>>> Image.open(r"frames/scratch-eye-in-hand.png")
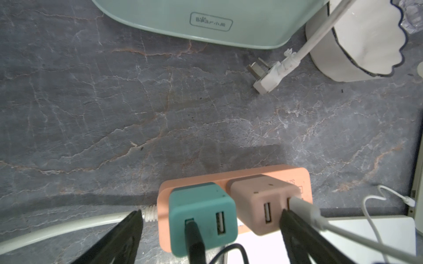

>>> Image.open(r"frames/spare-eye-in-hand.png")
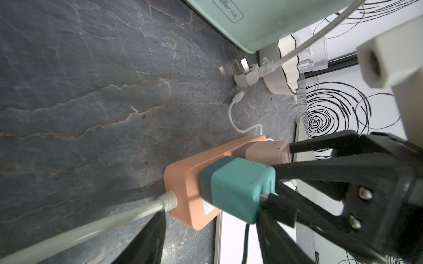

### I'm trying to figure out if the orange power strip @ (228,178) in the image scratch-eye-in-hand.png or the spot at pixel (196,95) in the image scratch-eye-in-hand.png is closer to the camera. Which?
Weighing the orange power strip @ (228,178) in the image scratch-eye-in-hand.png against the spot at pixel (196,95) in the image scratch-eye-in-hand.png for camera distance, the nearer is the orange power strip @ (228,178) in the image scratch-eye-in-hand.png.

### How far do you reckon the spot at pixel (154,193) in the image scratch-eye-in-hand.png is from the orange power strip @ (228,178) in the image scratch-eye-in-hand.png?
The direct distance between the spot at pixel (154,193) in the image scratch-eye-in-hand.png and the orange power strip @ (228,178) in the image scratch-eye-in-hand.png works out to 7.7 cm.

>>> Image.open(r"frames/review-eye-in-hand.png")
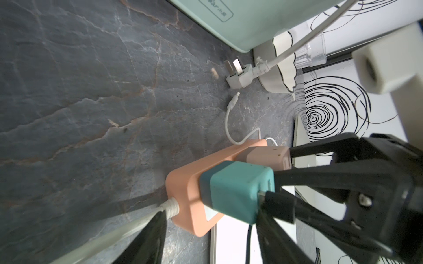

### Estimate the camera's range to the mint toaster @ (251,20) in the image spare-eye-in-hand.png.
The mint toaster @ (251,20) in the image spare-eye-in-hand.png appears at a camera distance of 16.4 cm.

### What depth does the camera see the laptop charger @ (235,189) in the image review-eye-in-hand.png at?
The laptop charger @ (235,189) in the image review-eye-in-hand.png lies at roughly 9.6 cm from the camera.

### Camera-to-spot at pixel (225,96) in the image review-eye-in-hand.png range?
The camera is separated from the spot at pixel (225,96) in the image review-eye-in-hand.png by 20.8 cm.

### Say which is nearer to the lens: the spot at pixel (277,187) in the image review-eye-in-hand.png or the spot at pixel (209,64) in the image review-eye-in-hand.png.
In the comparison between the spot at pixel (277,187) in the image review-eye-in-hand.png and the spot at pixel (209,64) in the image review-eye-in-hand.png, the closer to the camera is the spot at pixel (277,187) in the image review-eye-in-hand.png.

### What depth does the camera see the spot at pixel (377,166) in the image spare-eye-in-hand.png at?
From where the picture was taken, the spot at pixel (377,166) in the image spare-eye-in-hand.png is about 8.5 cm away.

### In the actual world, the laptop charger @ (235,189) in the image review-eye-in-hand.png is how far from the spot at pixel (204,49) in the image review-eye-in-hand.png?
The laptop charger @ (235,189) in the image review-eye-in-hand.png and the spot at pixel (204,49) in the image review-eye-in-hand.png sit about 16.0 cm from each other.

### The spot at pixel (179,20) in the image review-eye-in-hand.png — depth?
The picture puts the spot at pixel (179,20) in the image review-eye-in-hand.png at a depth of 15.7 cm.

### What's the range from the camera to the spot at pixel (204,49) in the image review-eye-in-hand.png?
Seen from the camera, the spot at pixel (204,49) in the image review-eye-in-hand.png lies at a depth of 18.3 cm.

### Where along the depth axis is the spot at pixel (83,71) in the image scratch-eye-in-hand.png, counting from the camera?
The depth of the spot at pixel (83,71) in the image scratch-eye-in-hand.png is 14.3 cm.

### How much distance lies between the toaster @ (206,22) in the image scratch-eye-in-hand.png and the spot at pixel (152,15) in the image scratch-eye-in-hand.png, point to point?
Going straight from the toaster @ (206,22) in the image scratch-eye-in-hand.png to the spot at pixel (152,15) in the image scratch-eye-in-hand.png covers 4.7 cm.

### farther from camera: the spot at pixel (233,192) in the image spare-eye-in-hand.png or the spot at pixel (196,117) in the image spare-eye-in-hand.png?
Of the spot at pixel (233,192) in the image spare-eye-in-hand.png and the spot at pixel (196,117) in the image spare-eye-in-hand.png, the more remote from the camera is the spot at pixel (196,117) in the image spare-eye-in-hand.png.

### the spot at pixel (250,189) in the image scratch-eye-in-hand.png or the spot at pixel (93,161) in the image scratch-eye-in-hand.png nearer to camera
When the spot at pixel (250,189) in the image scratch-eye-in-hand.png and the spot at pixel (93,161) in the image scratch-eye-in-hand.png are compared by distance to the camera, the closer is the spot at pixel (250,189) in the image scratch-eye-in-hand.png.

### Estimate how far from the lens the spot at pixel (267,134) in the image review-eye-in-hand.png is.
Along the camera's viewing axis, the spot at pixel (267,134) in the image review-eye-in-hand.png is 30.5 cm out.

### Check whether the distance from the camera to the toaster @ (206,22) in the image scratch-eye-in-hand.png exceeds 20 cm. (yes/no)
no

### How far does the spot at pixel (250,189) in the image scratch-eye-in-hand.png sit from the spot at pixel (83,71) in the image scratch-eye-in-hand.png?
Measured in 3D, the distance from the spot at pixel (83,71) in the image scratch-eye-in-hand.png to the spot at pixel (250,189) in the image scratch-eye-in-hand.png is 18.1 cm.

